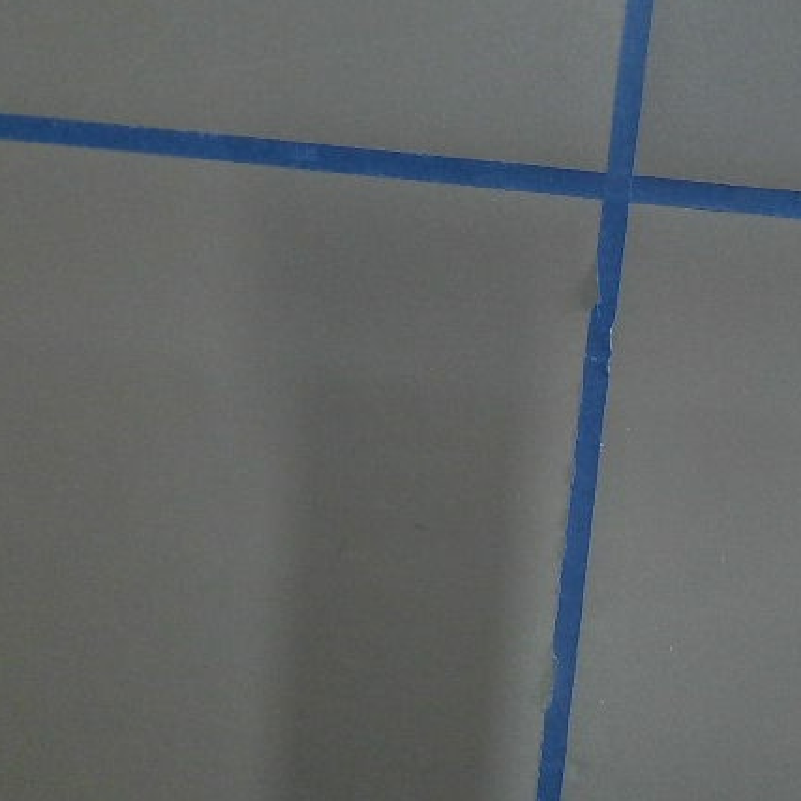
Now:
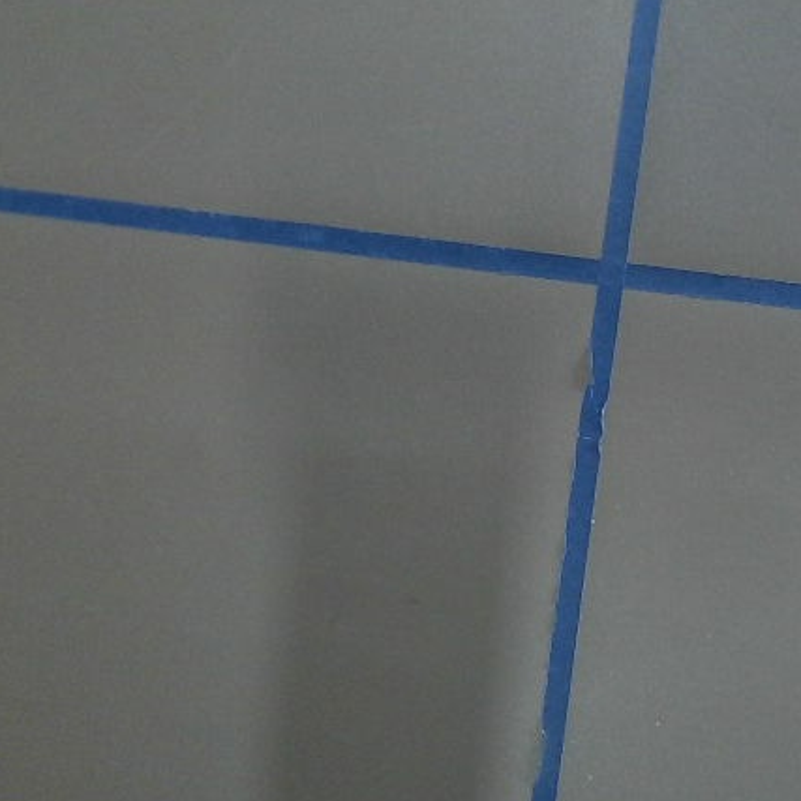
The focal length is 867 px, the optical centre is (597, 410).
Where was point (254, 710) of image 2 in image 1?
[265, 639]
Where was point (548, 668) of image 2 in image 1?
[559, 595]
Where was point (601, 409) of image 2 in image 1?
[608, 329]
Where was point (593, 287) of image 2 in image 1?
[598, 202]
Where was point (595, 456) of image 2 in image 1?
[603, 378]
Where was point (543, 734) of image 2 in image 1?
[555, 660]
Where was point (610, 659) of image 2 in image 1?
[622, 584]
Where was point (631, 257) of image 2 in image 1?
[637, 169]
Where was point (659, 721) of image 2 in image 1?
[673, 646]
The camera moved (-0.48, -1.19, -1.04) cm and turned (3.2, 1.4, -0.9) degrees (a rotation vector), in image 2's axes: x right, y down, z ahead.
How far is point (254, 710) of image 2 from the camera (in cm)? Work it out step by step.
Same point in image 1: (265, 639)
Lens distortion: small
With the camera's turn undone = (265, 639) rotated by (-3.2, -1.4, 0.9) degrees = (231, 689)
Disparity in x = 231 − 254 = -23 px
Pixels from centre = 231 − 597 = -366 px
Depth = (focal length × move right − pixels from centre × move ahead) / disparity = (867 × (-0.48) − (-366) × (-1.04)) / (-23) = (-416.16 − 380.64) / (-23) = -796.8 / (-23) = 34.6 cm
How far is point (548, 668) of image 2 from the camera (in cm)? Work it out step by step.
Same point in image 1: (559, 595)
Lens distortion: small
With the camera's turn undone = (559, 595) rotated by (-3.2, -1.4, 0.9) degrees = (534, 646)
Disparity in y = 646 − 668 = -22 px
Pixels from centre = 646 − 410 = 236 px
Depth = (focal length × move down − pixels from centre × move ahead) / disparity = (867 × (-1.19) − 236 × (-1.04)) / (-22) = (-1031.73 − (-245.44)) / (-22) = -786.29 / (-22) = 35.7 cm
